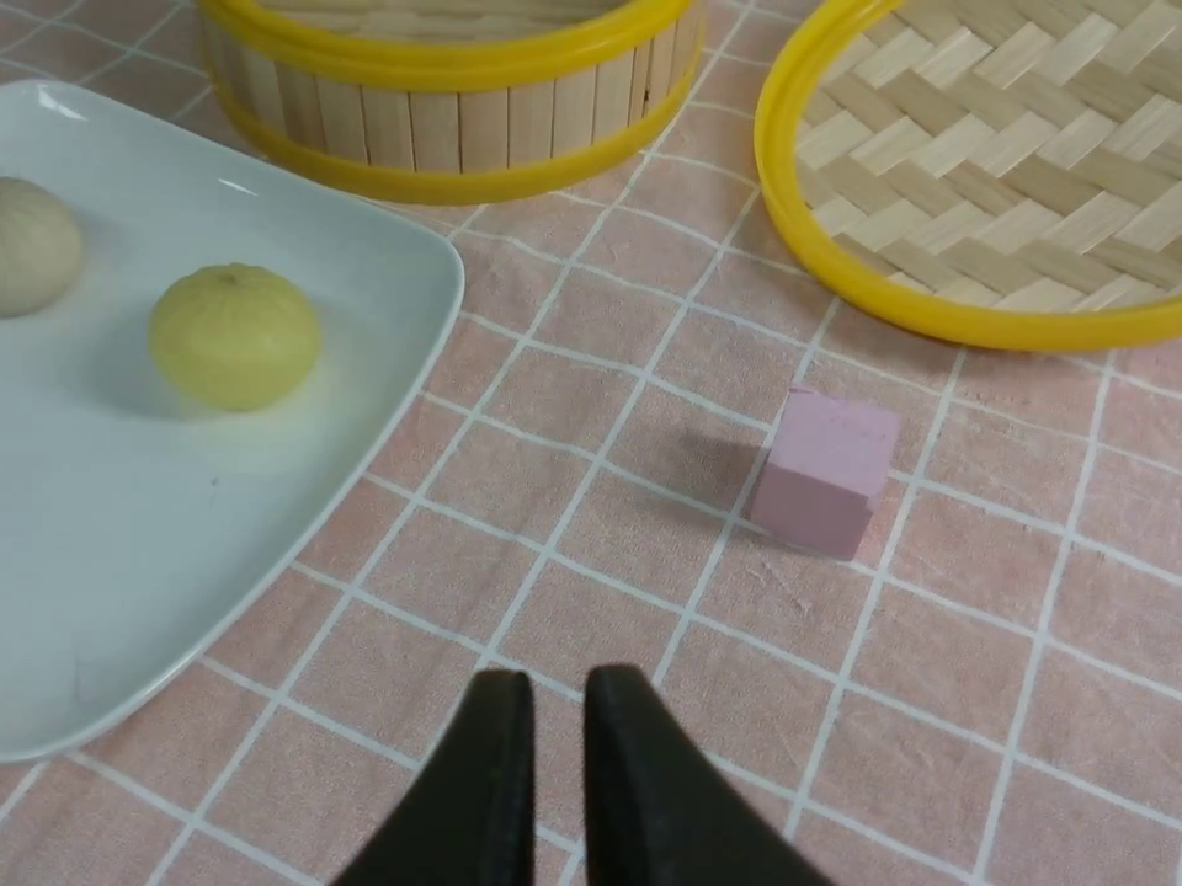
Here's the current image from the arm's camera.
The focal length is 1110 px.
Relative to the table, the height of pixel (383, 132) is 3.3 centimeters.
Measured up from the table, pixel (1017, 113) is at 1.8 centimeters.
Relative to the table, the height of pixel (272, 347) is 3.8 centimeters.
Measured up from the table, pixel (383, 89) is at 5.3 centimeters.
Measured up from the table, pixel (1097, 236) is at 2.1 centimeters.
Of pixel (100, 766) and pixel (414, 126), pixel (414, 126) is higher.
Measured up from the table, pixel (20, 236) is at 4.0 centimeters.
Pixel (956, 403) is 0.0 centimeters above the table.
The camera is 30.2 centimeters above the table.
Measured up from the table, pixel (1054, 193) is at 1.6 centimeters.
